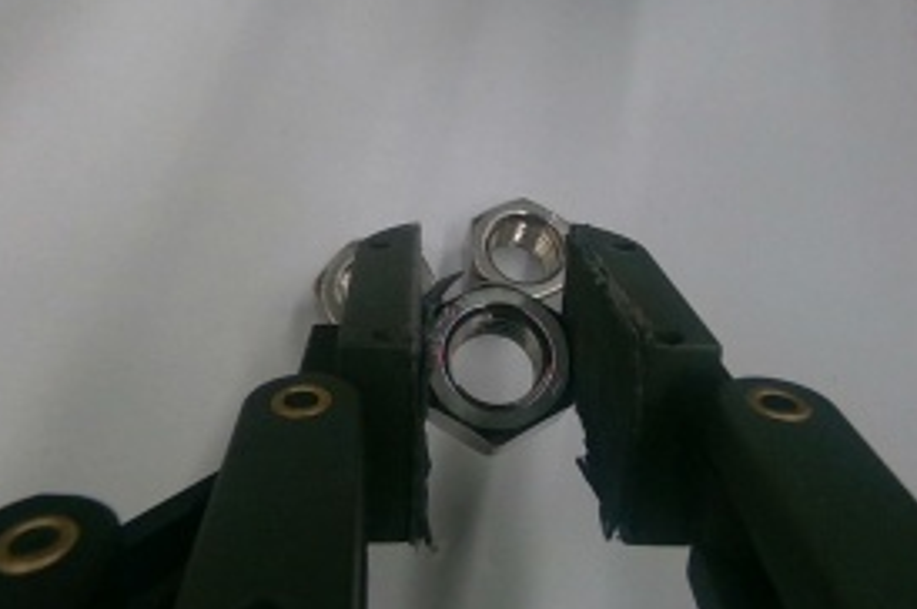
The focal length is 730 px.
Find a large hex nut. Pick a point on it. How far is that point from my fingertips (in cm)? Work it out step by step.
Where the fingertips would meet: pixel (493, 289), depth ≈ 11.4 cm
Large hex nut: pixel (493, 312), depth ≈ 10.1 cm
Ahead = object depth - fingertip depth = 10.1 - 11.4 = -1.3 cm
Right of the fingertips ≈ -0.1 cm
Down from the fingertips ≈ 0.2 cm
Distance = √(ahead² + right² + down²) = √((-1.3)² + (-0.1)² + 0.2²) = 1.3 cm
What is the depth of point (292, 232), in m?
0.15
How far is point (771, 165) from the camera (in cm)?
16.8
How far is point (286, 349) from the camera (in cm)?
13.6
